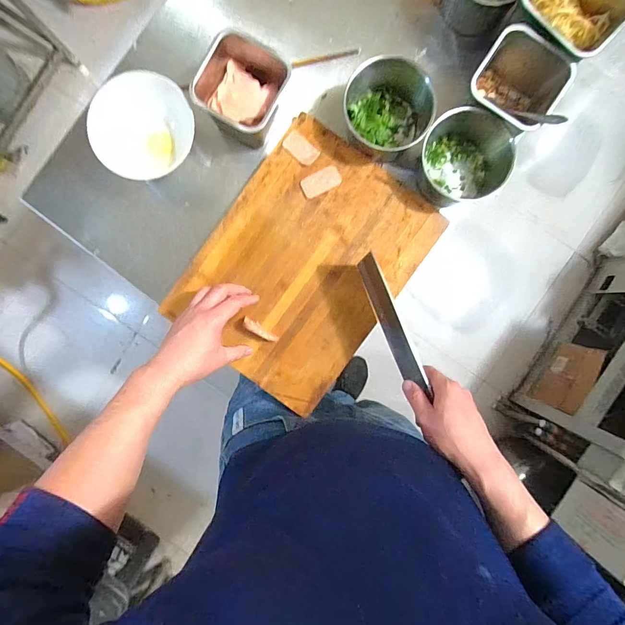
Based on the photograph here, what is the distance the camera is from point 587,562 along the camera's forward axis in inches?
14.20

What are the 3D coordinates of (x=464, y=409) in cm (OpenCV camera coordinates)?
(18.3, 11.7, 44.5)

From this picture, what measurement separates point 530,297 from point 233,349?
135.9 centimetres

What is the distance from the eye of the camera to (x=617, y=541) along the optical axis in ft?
2.875

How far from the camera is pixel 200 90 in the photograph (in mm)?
556

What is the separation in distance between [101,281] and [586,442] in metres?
1.735

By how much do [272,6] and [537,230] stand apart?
1.266 m

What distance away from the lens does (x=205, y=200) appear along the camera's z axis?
621 mm

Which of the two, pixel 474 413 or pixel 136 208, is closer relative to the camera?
pixel 474 413

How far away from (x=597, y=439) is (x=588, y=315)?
504 millimetres

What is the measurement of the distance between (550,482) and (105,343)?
1.706m

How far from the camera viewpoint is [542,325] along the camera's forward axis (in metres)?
1.470

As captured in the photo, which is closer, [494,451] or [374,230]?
[494,451]

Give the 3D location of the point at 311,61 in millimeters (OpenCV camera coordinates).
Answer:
(-2, -412, 605)

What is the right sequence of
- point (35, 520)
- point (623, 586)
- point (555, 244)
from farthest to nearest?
1. point (555, 244)
2. point (623, 586)
3. point (35, 520)

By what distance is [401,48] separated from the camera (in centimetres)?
60.8

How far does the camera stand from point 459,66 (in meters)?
0.607

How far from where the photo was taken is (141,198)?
616 mm

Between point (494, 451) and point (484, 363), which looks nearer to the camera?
point (494, 451)

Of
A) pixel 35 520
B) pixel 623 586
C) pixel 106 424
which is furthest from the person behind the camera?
pixel 623 586

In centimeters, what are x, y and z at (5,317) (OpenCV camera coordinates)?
(-121.9, 1.8, 146.7)

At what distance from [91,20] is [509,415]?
227.7 centimetres

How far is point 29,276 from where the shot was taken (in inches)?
57.21
